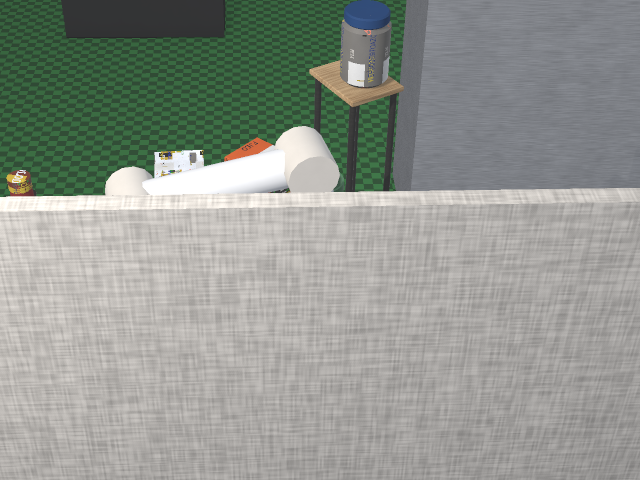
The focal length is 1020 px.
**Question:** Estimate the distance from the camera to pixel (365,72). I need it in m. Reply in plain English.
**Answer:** The picture puts pixel (365,72) at a depth of 1.34 m.

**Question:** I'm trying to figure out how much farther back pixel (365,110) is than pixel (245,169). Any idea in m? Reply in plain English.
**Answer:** From the camera, pixel (365,110) is more distant than pixel (245,169) by 2.04 m.

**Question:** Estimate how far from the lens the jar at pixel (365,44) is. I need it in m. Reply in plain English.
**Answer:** The picture puts the jar at pixel (365,44) at a depth of 1.31 m.

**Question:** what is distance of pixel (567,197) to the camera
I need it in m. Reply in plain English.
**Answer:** Relative to the camera, pixel (567,197) sits at a depth of 0.85 m.

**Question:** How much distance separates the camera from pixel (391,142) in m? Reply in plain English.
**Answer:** From the viewpoint of this photo, pixel (391,142) is 1.42 m away.

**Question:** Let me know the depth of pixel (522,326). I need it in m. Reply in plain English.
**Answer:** In camera coordinates, pixel (522,326) has a depth of 0.92 m.

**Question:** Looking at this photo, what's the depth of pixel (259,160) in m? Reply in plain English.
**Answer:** In this image, the depth of pixel (259,160) is roughly 1.22 m.

